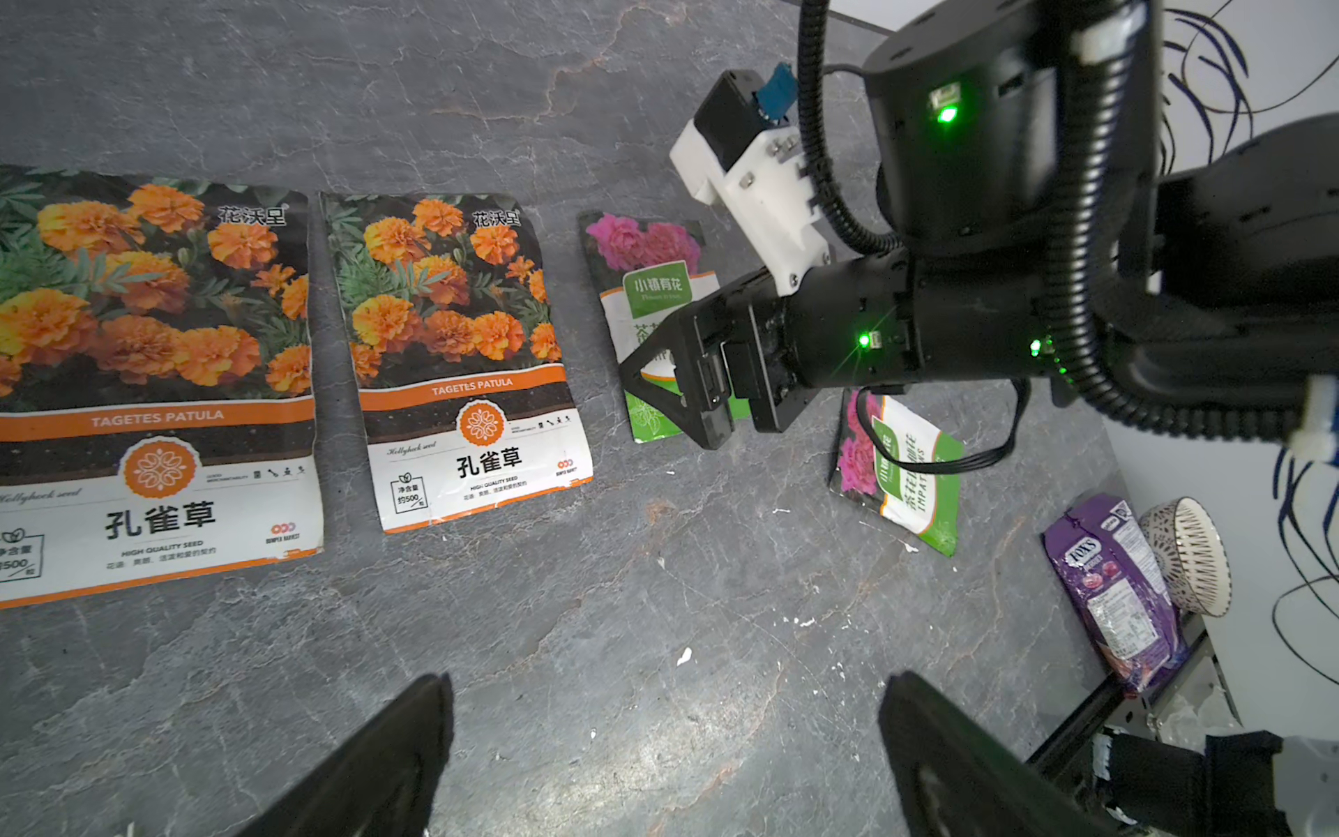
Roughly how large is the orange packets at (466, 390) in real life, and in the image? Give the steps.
Actual span ~ 17.3 cm
Opposite edges: (432, 195), (488, 508)
Span in pixels = sqrt((488 - 432)**2 + (508 - 195)**2) = 318 px
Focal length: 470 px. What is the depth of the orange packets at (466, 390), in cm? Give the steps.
Distance = focal length * actual span / span in pixels = 470 * 17.3 / 318 = 25.6 cm
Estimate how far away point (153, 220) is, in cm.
21.6
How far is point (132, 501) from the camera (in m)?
0.191
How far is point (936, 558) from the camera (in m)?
0.401
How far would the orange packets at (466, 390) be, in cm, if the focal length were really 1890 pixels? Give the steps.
Distance = focal length * actual span / span in pixels = 1890 * 17.3 / 318 = 102.8 cm
